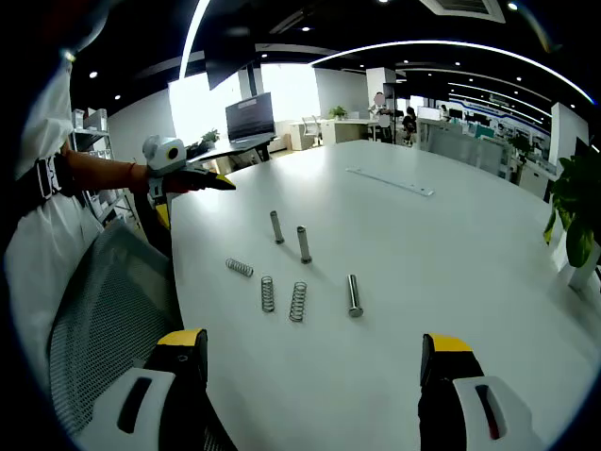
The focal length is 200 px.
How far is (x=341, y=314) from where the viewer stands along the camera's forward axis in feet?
0.690

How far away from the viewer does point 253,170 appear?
81.6 cm

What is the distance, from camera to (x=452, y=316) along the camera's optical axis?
0.170 metres

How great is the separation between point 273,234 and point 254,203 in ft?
0.571

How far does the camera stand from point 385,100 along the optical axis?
3.365 m

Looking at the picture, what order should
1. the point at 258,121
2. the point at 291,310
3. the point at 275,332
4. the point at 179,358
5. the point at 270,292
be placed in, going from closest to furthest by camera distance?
the point at 179,358, the point at 275,332, the point at 291,310, the point at 270,292, the point at 258,121

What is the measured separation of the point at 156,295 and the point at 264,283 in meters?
0.193

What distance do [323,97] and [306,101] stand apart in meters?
0.554

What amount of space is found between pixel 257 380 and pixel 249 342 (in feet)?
0.160

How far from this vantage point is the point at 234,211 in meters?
0.486

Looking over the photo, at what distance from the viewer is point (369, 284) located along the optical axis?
0.241 meters

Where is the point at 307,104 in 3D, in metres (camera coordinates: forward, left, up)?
(4.578, -0.140, 3.201)

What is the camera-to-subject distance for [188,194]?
2.314 feet

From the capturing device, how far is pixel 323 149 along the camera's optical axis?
3.293ft

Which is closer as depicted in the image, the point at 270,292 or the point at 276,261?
the point at 270,292

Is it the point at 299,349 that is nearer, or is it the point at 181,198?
the point at 299,349

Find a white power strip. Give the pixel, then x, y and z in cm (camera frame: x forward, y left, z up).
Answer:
(390, 181), at (52.9, -25.7, 13.1)

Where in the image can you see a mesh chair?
(103, 321)

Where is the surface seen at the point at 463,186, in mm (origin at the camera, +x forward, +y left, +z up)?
(479, -521, 140)
